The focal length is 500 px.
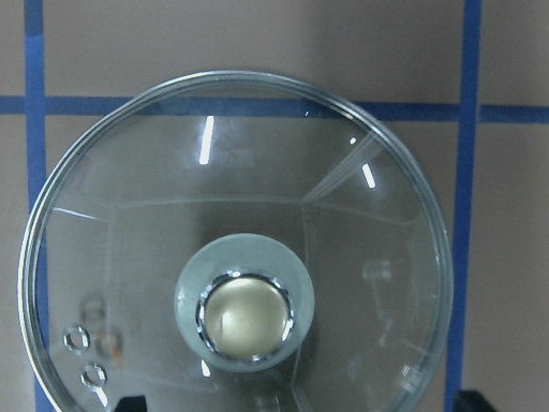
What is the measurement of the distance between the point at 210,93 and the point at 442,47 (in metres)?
0.129

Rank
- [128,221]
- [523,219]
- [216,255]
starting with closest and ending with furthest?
1. [216,255]
2. [128,221]
3. [523,219]

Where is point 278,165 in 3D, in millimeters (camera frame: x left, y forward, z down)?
(-2, 274, -22)

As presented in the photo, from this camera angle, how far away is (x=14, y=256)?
0.265 m

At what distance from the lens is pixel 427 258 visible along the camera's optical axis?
28.7 centimetres

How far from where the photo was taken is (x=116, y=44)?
0.862 feet

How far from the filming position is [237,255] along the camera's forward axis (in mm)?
224

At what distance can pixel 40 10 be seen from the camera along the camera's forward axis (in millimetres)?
258

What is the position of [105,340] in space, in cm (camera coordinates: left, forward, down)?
(9.4, 27.2, 7.5)

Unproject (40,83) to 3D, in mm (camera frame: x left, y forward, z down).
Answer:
(123, 260, -65)

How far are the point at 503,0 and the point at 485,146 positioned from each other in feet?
0.259

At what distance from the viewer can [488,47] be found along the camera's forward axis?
0.281 m

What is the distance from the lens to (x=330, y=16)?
272 millimetres

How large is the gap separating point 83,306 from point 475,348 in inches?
8.93

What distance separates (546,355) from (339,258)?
0.140m

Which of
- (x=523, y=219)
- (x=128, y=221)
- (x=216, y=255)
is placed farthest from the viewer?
(x=523, y=219)

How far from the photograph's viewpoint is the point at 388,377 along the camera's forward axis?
28.9 cm

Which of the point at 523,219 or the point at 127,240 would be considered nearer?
the point at 127,240

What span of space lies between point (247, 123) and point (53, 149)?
10.5 centimetres

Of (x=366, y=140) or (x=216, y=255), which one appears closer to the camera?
(x=216, y=255)

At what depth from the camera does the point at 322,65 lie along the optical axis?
0.274 m

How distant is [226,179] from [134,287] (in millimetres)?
78
